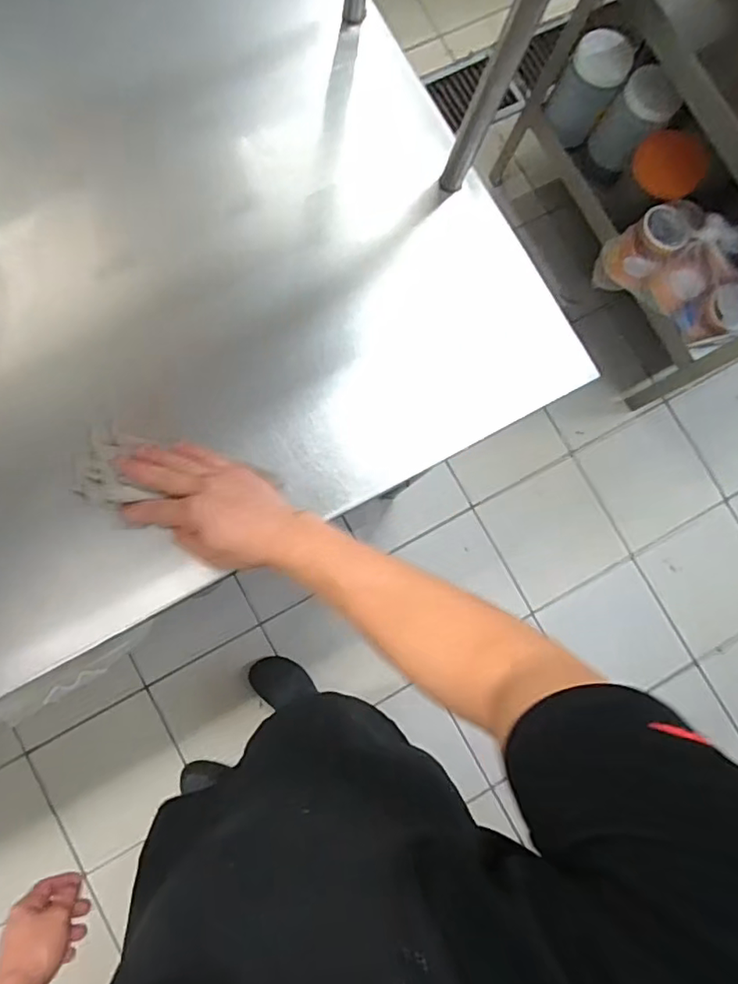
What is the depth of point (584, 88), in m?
1.164
